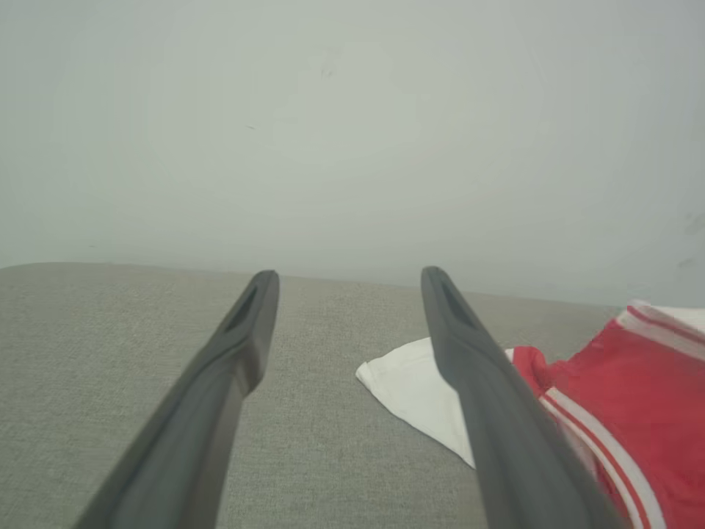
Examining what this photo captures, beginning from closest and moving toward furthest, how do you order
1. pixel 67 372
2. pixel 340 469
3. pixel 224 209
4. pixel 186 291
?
pixel 340 469
pixel 67 372
pixel 186 291
pixel 224 209

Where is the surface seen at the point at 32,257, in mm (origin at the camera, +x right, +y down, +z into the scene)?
(-574, -13, 647)

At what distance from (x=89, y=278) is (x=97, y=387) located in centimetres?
20.0

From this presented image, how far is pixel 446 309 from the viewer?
0.09 m

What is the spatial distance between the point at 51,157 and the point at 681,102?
3.406 feet

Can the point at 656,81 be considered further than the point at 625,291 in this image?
No

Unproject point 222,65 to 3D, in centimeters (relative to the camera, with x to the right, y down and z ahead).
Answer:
(-18.9, -29.2, 51.8)

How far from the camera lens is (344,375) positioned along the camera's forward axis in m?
0.31

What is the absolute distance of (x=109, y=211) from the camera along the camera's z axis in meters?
0.61

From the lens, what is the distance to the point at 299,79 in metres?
0.53

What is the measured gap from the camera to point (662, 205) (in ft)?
2.07

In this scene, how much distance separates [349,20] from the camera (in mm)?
497

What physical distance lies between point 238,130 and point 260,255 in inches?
8.44

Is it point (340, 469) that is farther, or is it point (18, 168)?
point (18, 168)

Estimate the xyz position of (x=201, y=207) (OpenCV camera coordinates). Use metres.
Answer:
(-0.254, -0.096, 0.611)

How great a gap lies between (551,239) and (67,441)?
715 mm

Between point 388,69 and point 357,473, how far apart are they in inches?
20.45

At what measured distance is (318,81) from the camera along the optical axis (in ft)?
1.74

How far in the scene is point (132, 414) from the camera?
0.855 ft

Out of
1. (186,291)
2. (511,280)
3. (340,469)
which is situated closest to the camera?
(340,469)

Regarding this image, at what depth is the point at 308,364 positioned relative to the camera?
323 millimetres

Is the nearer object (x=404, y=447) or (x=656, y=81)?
(x=404, y=447)

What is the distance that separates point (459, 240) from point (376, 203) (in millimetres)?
169
